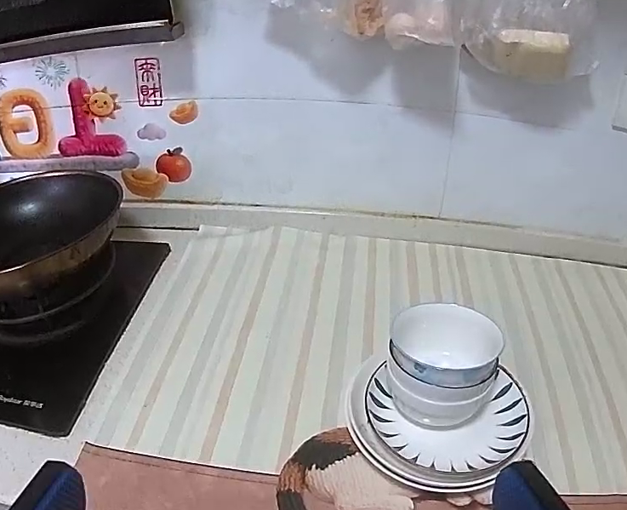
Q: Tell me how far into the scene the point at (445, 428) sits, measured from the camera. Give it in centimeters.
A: 51.1 centimeters
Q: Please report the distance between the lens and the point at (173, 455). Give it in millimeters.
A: 513 millimeters
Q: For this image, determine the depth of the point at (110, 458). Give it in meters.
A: 0.498 meters
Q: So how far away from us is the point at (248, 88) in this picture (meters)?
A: 0.784 meters
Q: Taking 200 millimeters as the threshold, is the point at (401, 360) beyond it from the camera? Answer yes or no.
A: yes
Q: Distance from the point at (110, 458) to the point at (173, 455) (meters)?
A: 0.070 meters
